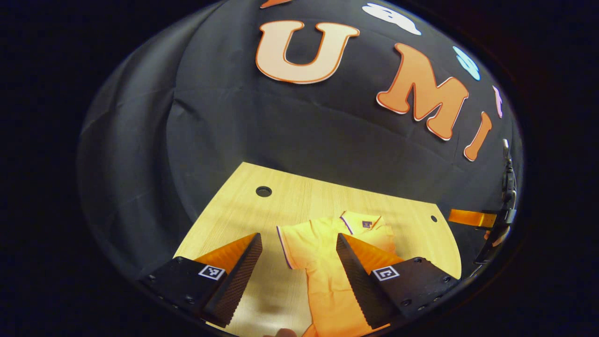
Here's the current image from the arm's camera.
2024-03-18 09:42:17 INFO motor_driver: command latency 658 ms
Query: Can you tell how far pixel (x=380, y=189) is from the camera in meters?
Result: around 0.619m
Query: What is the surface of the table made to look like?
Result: The tabletop has a light, wood-like finish.
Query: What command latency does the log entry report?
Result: 658 ms
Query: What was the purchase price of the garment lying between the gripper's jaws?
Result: The price of the garment cannot be determined from the photo.
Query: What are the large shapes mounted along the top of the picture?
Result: Decorative letters
